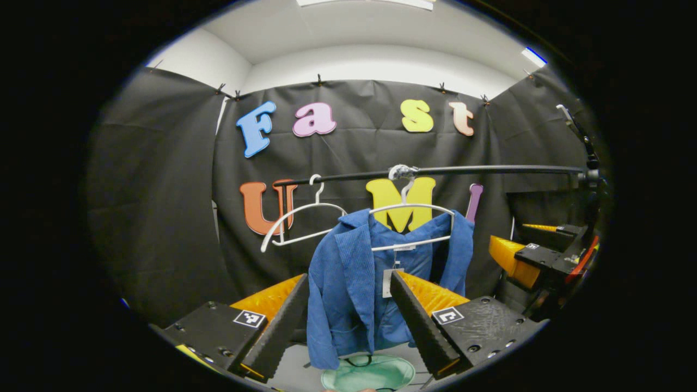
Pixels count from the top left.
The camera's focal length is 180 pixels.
How far apart are the rail near [490, 170] and the surface at [488, 141] in real space, point to point? Answer in centimetres. Tell me briefly. If something is missing from the image, reply "None".
Answer:
Roughly 92.7 centimetres.
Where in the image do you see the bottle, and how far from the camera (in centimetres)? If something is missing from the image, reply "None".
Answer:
None
